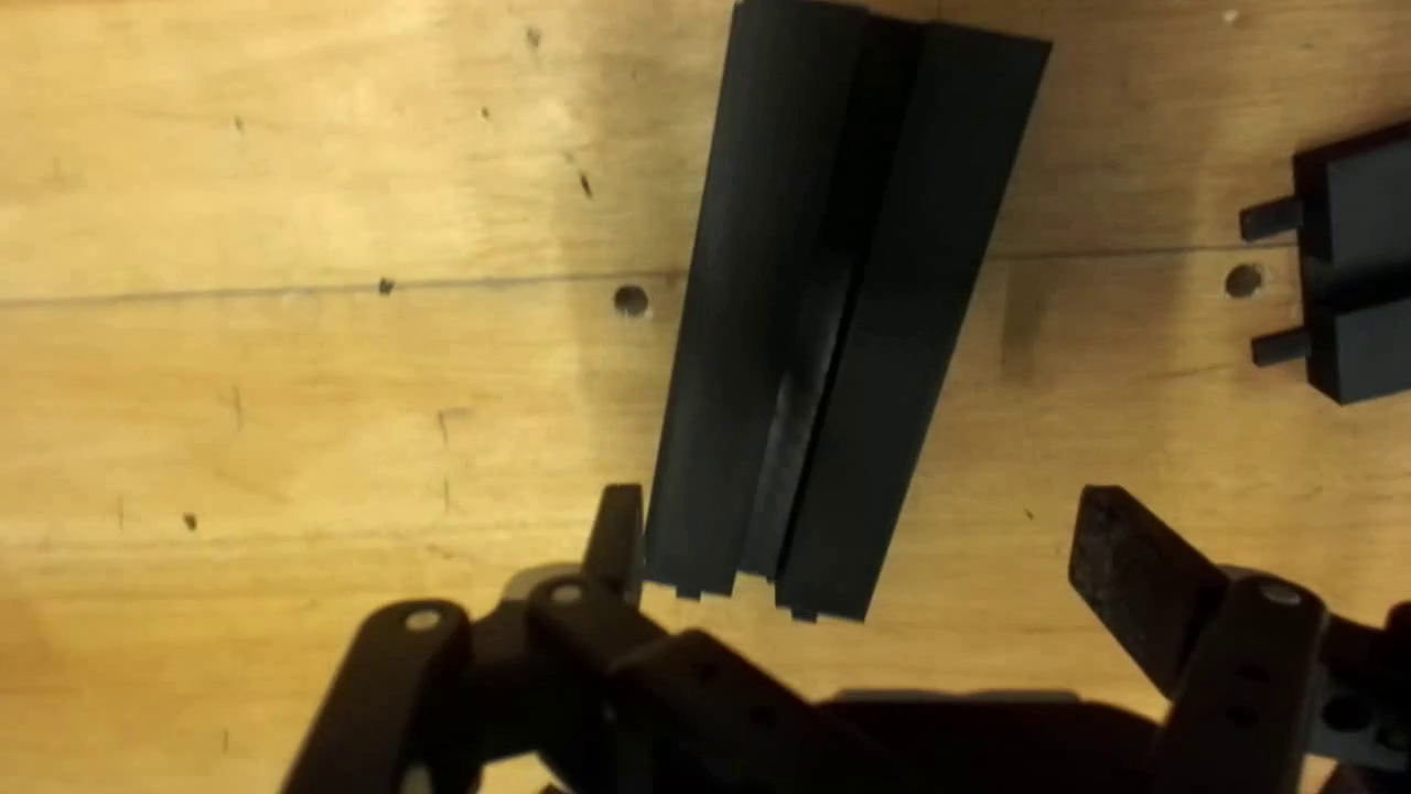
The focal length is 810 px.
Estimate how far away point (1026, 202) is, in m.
0.204
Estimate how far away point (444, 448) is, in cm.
24.7
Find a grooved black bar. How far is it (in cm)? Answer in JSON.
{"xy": [982, 67], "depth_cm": 15.6}
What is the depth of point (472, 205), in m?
0.216
